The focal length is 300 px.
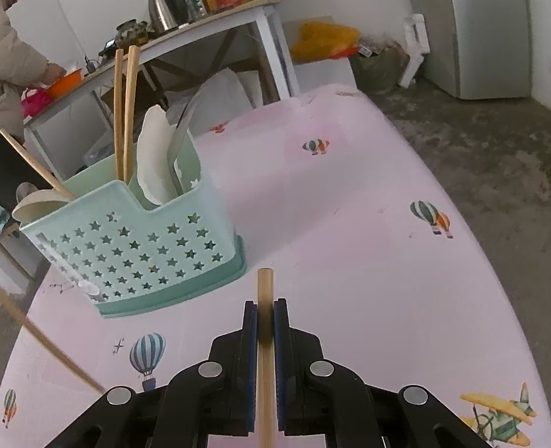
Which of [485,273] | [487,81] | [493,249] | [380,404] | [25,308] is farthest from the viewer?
[487,81]

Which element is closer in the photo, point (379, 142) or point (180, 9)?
point (379, 142)

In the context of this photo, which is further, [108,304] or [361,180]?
[361,180]

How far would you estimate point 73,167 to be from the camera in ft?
5.535

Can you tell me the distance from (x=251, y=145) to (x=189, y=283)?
11.48 inches

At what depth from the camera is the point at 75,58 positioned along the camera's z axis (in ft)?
5.460

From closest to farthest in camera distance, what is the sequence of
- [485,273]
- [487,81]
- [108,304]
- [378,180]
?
[485,273] → [108,304] → [378,180] → [487,81]

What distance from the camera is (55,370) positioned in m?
0.237

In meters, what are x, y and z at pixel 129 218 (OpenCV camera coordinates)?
(-0.110, -0.005, 0.207)

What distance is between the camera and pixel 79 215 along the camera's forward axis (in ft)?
0.637

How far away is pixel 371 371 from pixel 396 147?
29.5 cm

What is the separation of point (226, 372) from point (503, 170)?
1.280 meters

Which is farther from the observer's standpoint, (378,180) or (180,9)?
(180,9)

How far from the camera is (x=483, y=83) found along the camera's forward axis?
1255mm

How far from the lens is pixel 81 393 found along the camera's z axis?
213mm

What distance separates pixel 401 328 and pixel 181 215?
0.601 ft

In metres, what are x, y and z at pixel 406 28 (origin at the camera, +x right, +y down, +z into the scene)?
(0.875, -1.311, 1.541)

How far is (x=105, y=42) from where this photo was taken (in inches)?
64.20

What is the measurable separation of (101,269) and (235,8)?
0.763 metres

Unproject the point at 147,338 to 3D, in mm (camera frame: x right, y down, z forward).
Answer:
(-121, 107, 249)

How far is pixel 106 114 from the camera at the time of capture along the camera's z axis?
4.979ft

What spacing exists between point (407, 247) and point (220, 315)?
0.174 m

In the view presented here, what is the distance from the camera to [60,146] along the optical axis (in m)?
1.573
